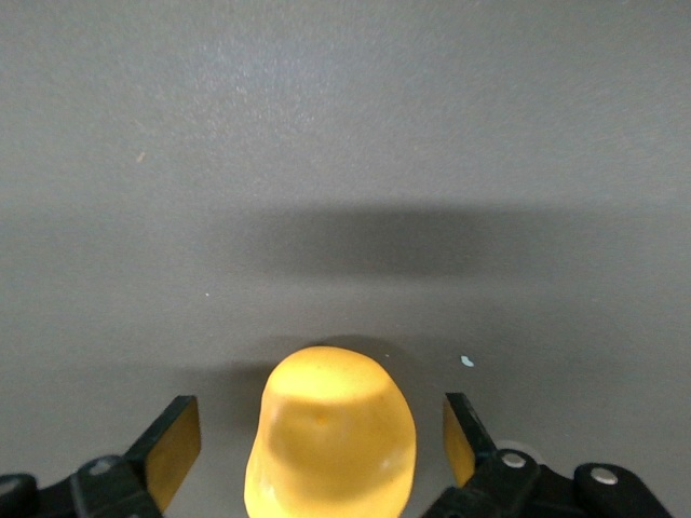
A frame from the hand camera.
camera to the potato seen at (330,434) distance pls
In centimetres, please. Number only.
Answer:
14.8
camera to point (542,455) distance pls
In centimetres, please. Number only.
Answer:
19.8
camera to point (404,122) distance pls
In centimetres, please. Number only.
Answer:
16.3
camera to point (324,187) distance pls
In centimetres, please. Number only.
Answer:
16.9
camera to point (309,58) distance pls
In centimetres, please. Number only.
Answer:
15.8
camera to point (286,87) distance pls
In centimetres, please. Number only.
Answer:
16.0
